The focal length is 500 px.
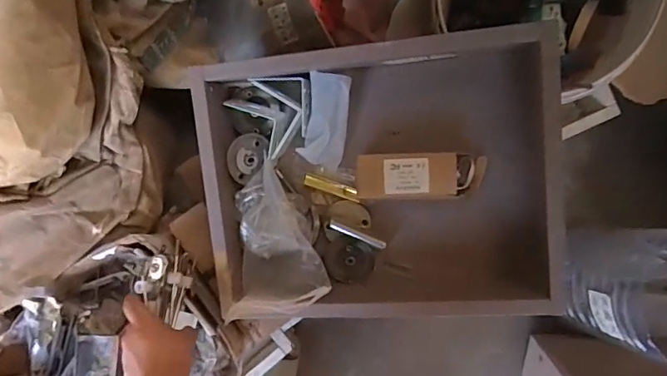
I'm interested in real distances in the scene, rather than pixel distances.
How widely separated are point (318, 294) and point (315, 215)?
0.096 metres

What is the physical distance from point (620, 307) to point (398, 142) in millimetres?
500

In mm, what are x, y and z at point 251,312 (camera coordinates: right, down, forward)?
(-95, 144, 574)

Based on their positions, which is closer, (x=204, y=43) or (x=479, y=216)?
(x=479, y=216)

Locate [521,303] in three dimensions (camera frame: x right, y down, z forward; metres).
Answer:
(0.199, 0.122, 0.526)

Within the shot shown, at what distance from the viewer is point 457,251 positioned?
588 mm

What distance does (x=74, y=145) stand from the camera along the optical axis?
1.953 ft

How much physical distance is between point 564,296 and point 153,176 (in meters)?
0.772

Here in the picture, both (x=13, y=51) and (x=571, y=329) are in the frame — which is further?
(x=571, y=329)

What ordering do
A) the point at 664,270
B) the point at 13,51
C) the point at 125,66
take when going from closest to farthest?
the point at 13,51 < the point at 125,66 < the point at 664,270

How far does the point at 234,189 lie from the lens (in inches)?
23.68

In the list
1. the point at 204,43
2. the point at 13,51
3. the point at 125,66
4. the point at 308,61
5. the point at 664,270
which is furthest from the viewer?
the point at 664,270

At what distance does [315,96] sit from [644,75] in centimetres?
80.6

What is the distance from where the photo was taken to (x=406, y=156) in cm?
55.9

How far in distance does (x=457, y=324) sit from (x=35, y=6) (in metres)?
0.968

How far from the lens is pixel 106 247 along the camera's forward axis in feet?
2.199

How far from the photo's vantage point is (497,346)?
1.076 metres

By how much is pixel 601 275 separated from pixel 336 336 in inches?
20.96

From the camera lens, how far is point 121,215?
680 millimetres

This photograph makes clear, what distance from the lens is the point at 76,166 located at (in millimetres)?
646

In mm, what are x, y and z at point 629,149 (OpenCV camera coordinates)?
(640, -83, 1071)

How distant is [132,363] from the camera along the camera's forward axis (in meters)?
0.541

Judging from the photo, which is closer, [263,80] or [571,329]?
[263,80]
